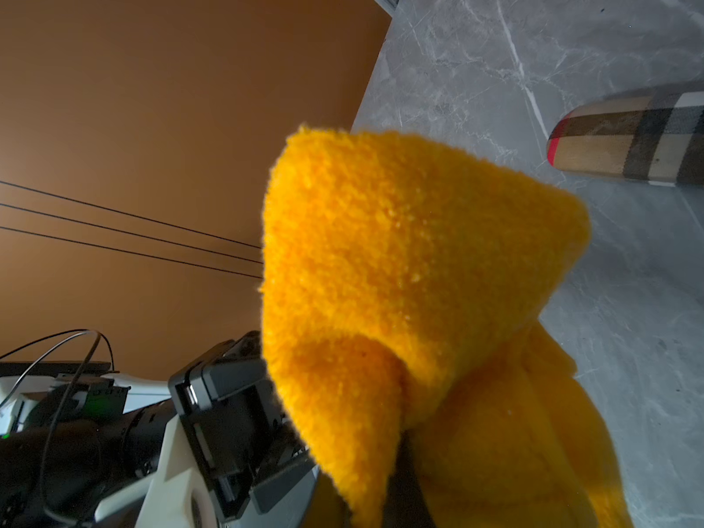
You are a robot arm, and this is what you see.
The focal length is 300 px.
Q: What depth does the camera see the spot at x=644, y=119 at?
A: Estimated at 217 mm.
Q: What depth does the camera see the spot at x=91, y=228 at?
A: Estimated at 594 mm.
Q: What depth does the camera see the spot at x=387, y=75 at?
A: Estimated at 612 mm.
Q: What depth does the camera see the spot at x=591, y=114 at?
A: Estimated at 251 mm.
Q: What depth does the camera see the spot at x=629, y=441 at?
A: Estimated at 219 mm.
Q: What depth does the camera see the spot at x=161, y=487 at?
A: Estimated at 145 mm.
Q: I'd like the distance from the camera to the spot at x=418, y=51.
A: About 539 mm.
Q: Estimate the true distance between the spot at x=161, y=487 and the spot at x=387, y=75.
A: 681 mm or so.
